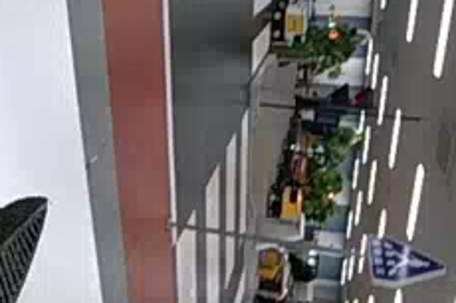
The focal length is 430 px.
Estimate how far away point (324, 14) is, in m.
14.712
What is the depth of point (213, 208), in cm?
490.6
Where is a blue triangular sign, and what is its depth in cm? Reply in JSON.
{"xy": [401, 266], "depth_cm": 291.0}
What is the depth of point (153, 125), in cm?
306.2
